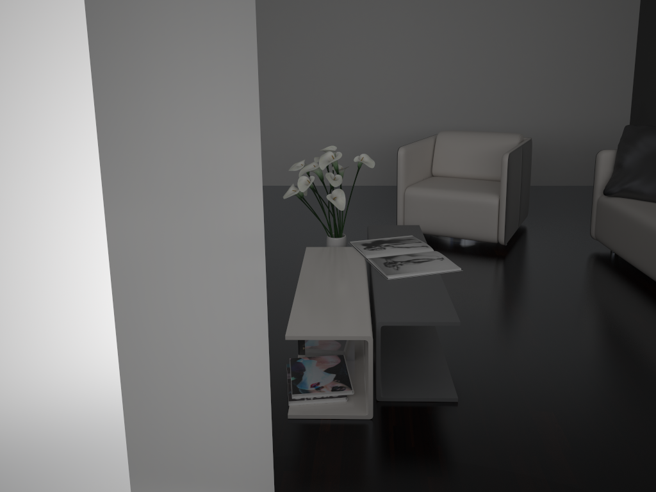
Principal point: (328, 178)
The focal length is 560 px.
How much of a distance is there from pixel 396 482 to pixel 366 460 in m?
0.13

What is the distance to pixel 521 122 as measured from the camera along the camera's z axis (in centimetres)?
562

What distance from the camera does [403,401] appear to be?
81.5 inches

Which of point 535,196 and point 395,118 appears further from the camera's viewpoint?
point 395,118

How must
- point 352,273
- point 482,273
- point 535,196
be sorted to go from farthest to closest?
point 535,196 → point 482,273 → point 352,273

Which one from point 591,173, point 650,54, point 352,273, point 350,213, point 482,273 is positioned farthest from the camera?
point 650,54

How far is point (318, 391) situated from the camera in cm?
206

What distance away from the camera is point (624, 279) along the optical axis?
321cm

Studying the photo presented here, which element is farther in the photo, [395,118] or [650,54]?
[650,54]

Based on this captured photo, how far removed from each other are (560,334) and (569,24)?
380cm

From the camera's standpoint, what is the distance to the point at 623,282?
3.16 meters

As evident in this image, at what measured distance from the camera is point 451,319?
2.02 m

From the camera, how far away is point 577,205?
4911mm

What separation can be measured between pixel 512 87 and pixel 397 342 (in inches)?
150

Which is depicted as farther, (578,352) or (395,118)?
(395,118)

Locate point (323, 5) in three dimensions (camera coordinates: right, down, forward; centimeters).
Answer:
(-5, -170, 555)

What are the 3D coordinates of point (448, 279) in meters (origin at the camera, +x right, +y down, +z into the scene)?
(0.70, 0.58, 3.25)

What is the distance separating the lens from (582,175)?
5678 mm

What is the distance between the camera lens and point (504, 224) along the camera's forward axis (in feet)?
11.9

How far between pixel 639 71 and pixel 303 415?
8227 mm

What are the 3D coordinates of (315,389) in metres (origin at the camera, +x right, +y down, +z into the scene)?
(-0.05, 0.77, 2.07)

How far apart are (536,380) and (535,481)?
0.58m

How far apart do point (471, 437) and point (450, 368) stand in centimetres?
44
